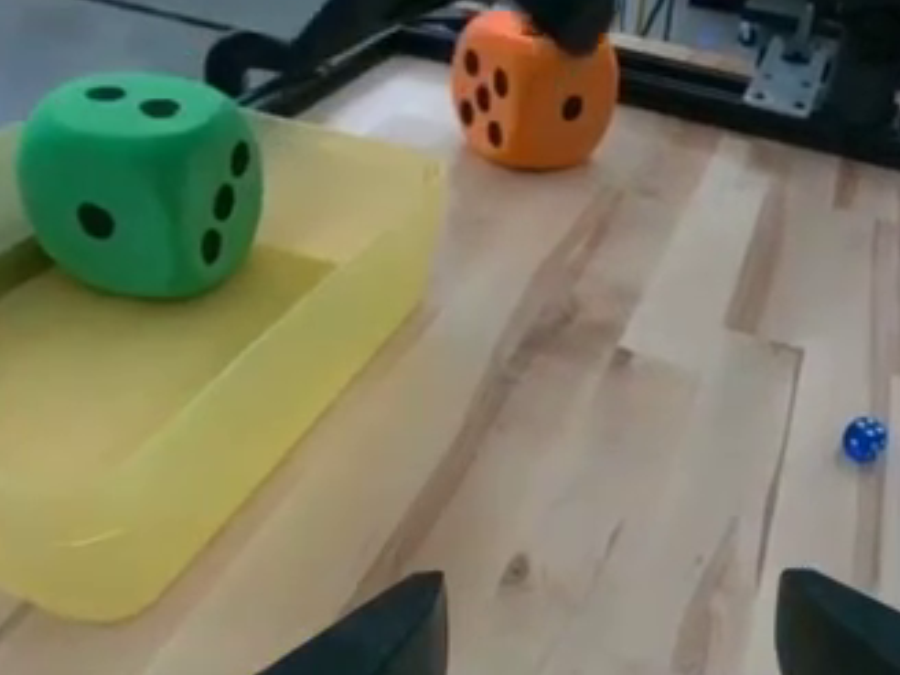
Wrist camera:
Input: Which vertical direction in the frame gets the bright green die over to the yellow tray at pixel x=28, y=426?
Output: down
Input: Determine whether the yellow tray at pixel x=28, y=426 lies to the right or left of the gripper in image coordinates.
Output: left
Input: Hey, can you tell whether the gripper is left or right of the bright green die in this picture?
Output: right
